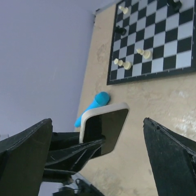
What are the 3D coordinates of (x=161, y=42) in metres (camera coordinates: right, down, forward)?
(0.166, -0.145, 0.460)

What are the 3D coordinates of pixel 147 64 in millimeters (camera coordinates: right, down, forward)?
(136, -91, 488)

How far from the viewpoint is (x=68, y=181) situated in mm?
297

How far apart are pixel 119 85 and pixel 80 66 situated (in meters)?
0.330

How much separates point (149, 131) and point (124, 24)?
1.808ft

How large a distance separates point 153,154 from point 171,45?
38.5 centimetres

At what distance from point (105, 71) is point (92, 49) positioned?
171 mm

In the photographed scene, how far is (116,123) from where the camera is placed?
27.8cm

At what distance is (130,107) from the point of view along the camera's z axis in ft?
1.773

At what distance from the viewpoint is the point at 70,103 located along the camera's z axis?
0.851 metres

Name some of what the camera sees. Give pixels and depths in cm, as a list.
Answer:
- phone [113,129]: 28.8 cm

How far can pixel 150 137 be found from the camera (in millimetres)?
125

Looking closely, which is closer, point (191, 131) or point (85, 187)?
point (191, 131)

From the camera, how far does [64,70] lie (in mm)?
826

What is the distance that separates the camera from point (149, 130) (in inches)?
4.99

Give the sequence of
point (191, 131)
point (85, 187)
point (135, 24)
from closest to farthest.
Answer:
point (191, 131) → point (135, 24) → point (85, 187)

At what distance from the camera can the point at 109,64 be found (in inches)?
25.03

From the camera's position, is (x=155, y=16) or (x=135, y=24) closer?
(x=155, y=16)
